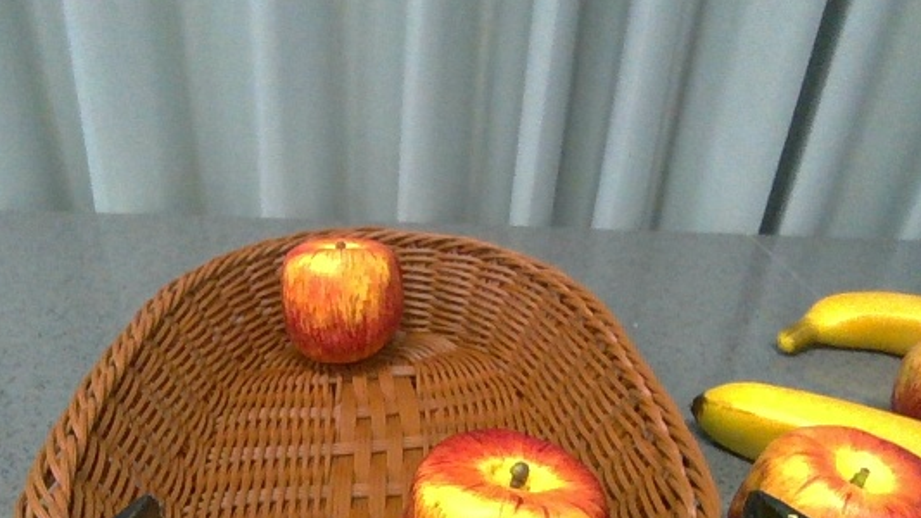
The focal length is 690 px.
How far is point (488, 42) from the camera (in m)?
0.620
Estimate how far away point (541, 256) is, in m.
0.601
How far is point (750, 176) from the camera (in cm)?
63.8
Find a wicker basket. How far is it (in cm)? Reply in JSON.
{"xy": [277, 456], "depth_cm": 33.0}
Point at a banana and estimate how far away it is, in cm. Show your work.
Pixel: (883, 322)
Edges: (854, 347), (855, 292)
Apparent size = sqrt((855 - 854)^2 + (347 - 292)^2) = 55 px
True size: about 3.8 cm
Depth = focal length * true size / apparent size = 690 * 3.8 / 55 = 47.7 cm
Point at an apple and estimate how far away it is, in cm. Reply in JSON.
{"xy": [507, 513], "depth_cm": 20.4}
